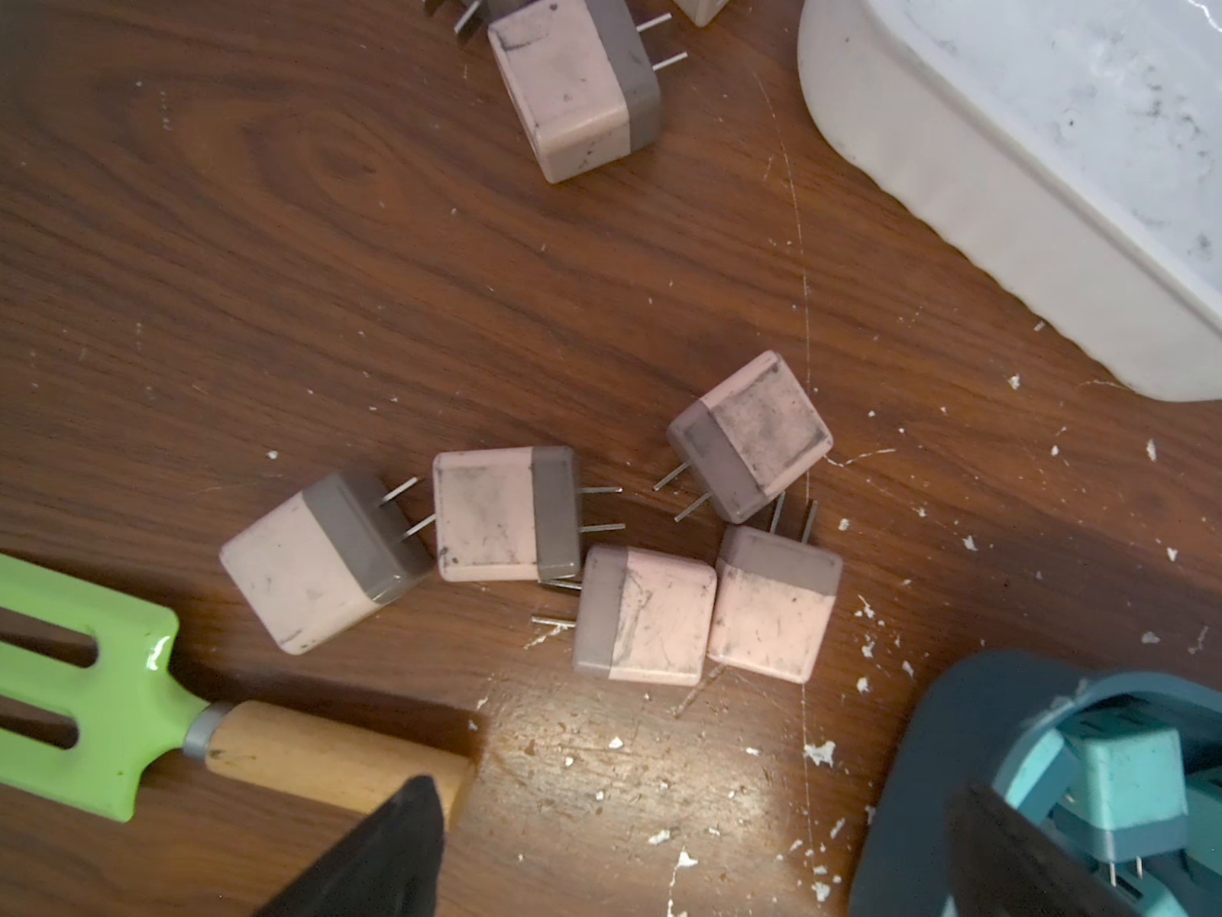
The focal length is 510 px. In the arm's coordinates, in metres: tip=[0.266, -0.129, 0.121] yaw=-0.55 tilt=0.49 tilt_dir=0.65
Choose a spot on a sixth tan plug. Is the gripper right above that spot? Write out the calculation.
Sixth tan plug: pixel (571, 87)
Spot straight below the gripper: (643, 643)
Offset right in the image ~ -0.021 m
Offset up in the image ~ 0.167 m
Image right, in the arm's axes = (cos(yaw), sin(yaw)) = (cos(-0.55), sin(-0.55)) = (0.853, -0.523)
Image up, in the arm's axes = (-sin(yaw), cos(yaw)) = (0.523, 0.853)
Move = offset right * image right + offset up * image up = -0.021 * (0.853, -0.523) + 0.167 * (0.523, 0.853) = (0.069, 0.153) m
New position = tip + move = (0.266, -0.129) + (0.069, 0.153) = (0.335, 0.024) m
Distance to move = sqrt(0.069**2 + 0.153**2) = 0.168 m
Lined up (within 0.02 m)? 0.168 >= 0.02, so no
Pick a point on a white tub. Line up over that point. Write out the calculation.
White tub: pixel (984, 208)
Spot straight below the gripper: (643, 643)
Offset right in the image ~ 0.114 m
Offset up in the image ~ 0.136 m
Image right, in the arm's axes = (cos(yaw), sin(yaw)) = (cos(-0.55), sin(-0.55)) = (0.853, -0.523)
Image up, in the arm's axes = (-sin(yaw), cos(yaw)) = (0.523, 0.853)
Move = offset right * image right + offset up * image up = 0.114 * (0.853, -0.523) + 0.136 * (0.523, 0.853) = (0.168, 0.056) m
New position = tip + move = (0.266, -0.129) + (0.168, 0.056) = (0.434, -0.073) m
Distance to move = sqrt(0.168**2 + 0.056**2) = 0.177 m
Lined up to begin with (within 0.02 m)? 0.177 >= 0.02, so no
